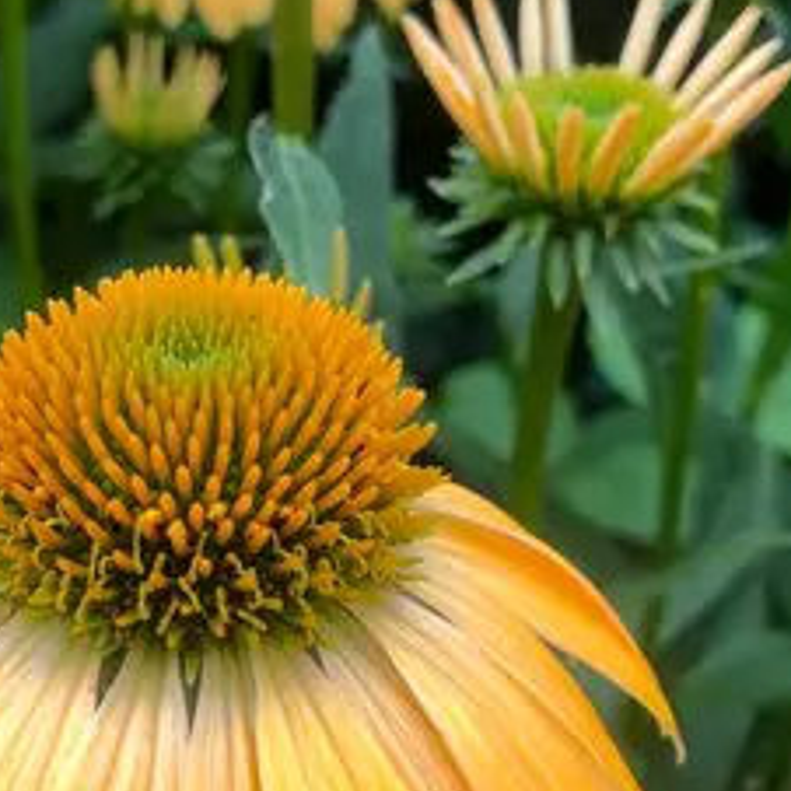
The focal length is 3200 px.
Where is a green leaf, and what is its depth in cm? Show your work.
Pixel: (365, 166)
Edge pixels: (362, 33), (386, 327)
Apparent size = sqrt((386 - 362)**2 + (327 - 33)**2) = 295 px
Actual size ~ 3.1 cm
Depth = focal length * actual size / apparent size = 3200 * 3.1 / 295 = 33.6 cm
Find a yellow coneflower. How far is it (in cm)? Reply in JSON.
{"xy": [190, 771], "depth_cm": 23.6}
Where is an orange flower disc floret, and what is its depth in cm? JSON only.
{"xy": [187, 460], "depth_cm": 25.3}
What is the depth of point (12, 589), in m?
0.250
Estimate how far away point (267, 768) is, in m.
0.236
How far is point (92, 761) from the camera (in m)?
0.237
